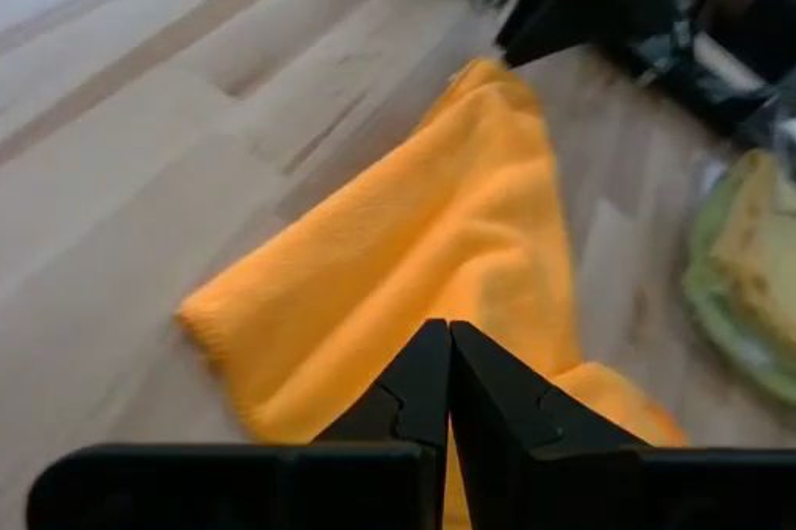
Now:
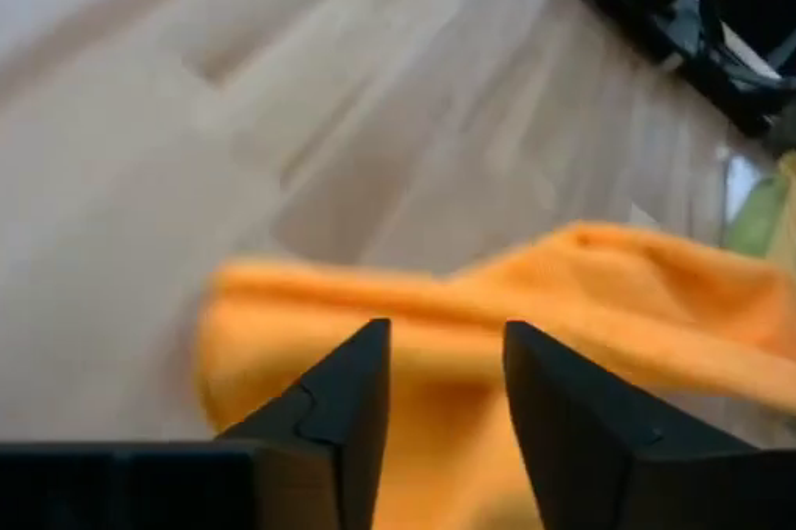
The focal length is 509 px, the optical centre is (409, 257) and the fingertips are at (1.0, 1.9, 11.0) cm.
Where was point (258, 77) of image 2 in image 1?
[270, 94]
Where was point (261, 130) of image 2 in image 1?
[273, 133]
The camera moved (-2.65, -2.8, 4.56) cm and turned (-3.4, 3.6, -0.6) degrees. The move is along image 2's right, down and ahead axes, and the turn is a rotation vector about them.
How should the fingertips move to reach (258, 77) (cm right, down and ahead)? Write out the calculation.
Same point in image 1: (270, 94)
Lens distortion: small
Corrected for the turn = (270, 94) rotated by (3.4, -3.6, 0.6) degrees = (234, 55)
Shift in x = 234 - 258 = -24 px
Pixels from centre = 234 - 409 = -175 px
Depth = (focal length × move right - pixels from centre × move ahead) / shift = (509 × (-2.65) - (-175) × 4.56) / (-24) = (-1348.85 - (-798)) / (-24) = -550.85 / (-24) = 23.0 cm
Right of the camera = (x - centre x) × depth / focal length = (258 - 409) × 23.0 / 509 = -6.8 cm
Down from the camera = (y - centre y) × depth / focal length = (77 - 257) × 23.0 / 509 = -8.1 cm
Offset = (right, down, depth) - fingertips = (-6.8, -8.1, 23.0) - (1.0, 1.9, 11.0) = (-7.8, -10.0, 12.0) cm
Between the fingers? no
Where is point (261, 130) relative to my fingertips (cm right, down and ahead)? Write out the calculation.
Same point in image 1: (273, 133)
Lens distortion: small
Corrected for the turn = (273, 133) rotated by (3.4, -3.6, 0.6) degrees = (237, 96)
Shift in y = 96 - 130 = -34 px
Pixels from centre = 96 - 257 = -161 px
Depth = (focal length × move down - pixels from centre × move ahead) / shift = (509 × (-2.8) - (-161) × 4.56) / (-34) = (-1425.2 - (-734.16)) / (-34) = -691.04 / (-34) = 20.3 cm
Right of the camera = (x - centre x) × depth / focal length = (261 - 409) × 20.3 / 509 = -5.9 cm
Down from the camera = (y - centre y) × depth / focal length = (130 - 257) × 20.3 / 509 = -5.1 cm
Offset = (right, down, depth) - fingertips = (-5.9, -5.1, 20.3) - (1.0, 1.9, 11.0) = (-6.9, -7.0, 9.3) cm
Between the fingers? no
